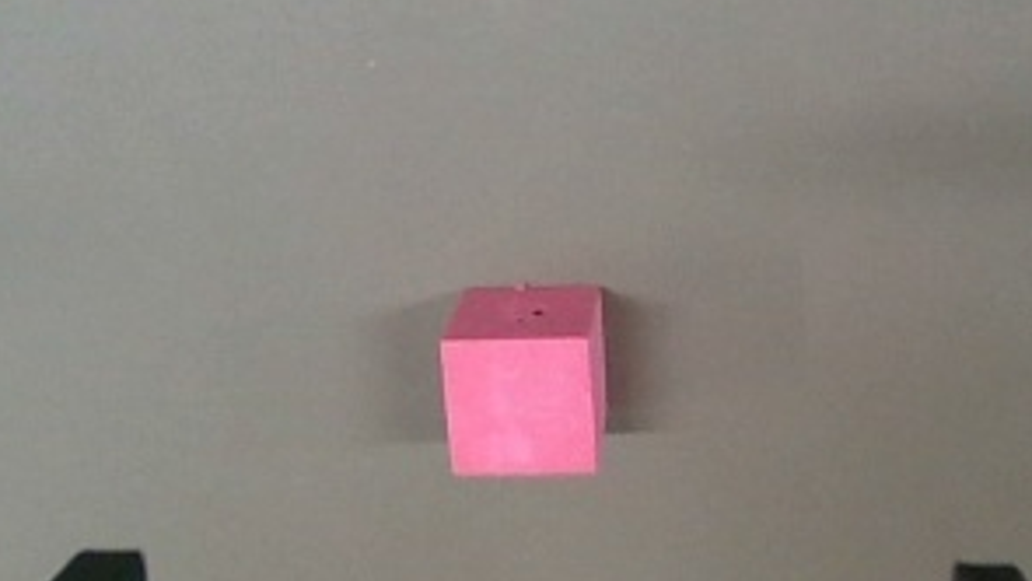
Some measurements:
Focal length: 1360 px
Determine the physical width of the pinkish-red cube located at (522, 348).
Looks like 6.5 cm.
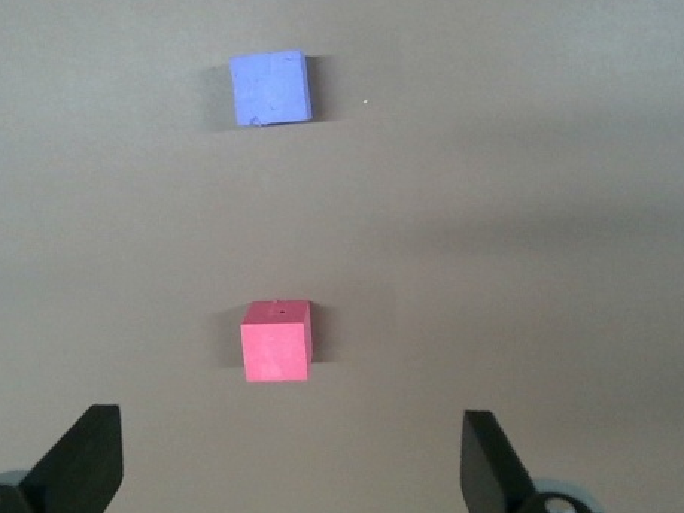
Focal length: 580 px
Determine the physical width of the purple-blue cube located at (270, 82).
Looks like 6.3 cm.
